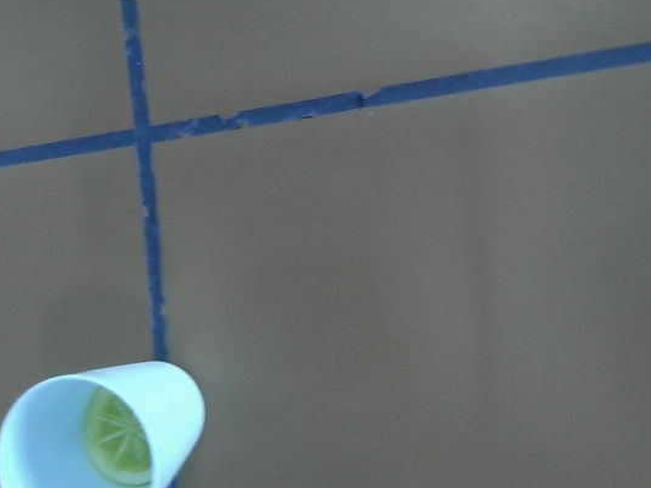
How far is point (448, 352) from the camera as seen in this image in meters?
0.300

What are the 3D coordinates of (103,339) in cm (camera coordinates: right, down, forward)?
(-13.0, 5.6, 32.8)

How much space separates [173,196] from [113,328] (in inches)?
3.36

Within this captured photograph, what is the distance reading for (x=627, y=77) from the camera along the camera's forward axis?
28.7 centimetres

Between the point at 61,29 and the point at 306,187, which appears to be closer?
the point at 306,187

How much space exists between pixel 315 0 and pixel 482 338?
0.666 ft

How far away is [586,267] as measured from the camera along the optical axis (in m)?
0.290

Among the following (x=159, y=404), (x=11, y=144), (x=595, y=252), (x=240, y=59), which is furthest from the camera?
(x=11, y=144)

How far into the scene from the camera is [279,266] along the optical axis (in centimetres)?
31.3

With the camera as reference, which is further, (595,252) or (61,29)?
(61,29)

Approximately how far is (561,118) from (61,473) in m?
0.304

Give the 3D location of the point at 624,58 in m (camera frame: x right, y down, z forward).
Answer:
(0.150, -0.093, 0.287)

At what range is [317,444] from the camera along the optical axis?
0.310 metres

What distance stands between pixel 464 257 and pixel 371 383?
8.3 cm

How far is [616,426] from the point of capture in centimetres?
28.9

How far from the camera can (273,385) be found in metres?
0.314

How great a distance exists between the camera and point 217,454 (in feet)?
1.044

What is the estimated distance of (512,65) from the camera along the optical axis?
0.295 m

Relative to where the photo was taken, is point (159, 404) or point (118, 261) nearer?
point (159, 404)

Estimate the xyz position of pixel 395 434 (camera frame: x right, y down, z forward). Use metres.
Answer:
(0.037, 0.101, 0.304)

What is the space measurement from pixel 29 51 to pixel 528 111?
0.952ft

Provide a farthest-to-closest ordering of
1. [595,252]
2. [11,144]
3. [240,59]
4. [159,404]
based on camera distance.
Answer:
1. [11,144]
2. [240,59]
3. [595,252]
4. [159,404]

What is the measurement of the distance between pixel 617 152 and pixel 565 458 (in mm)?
156
